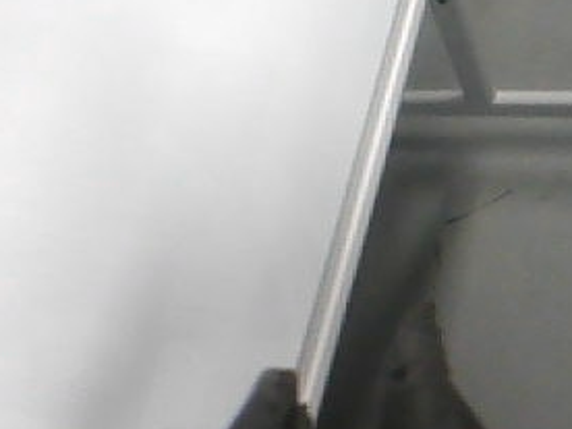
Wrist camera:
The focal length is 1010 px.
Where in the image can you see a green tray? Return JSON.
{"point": null}
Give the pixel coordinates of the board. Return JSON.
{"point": [65, 276]}
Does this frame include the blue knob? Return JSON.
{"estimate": false}
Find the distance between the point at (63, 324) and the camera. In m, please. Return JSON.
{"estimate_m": 0.4}
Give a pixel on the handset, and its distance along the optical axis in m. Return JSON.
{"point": null, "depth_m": null}
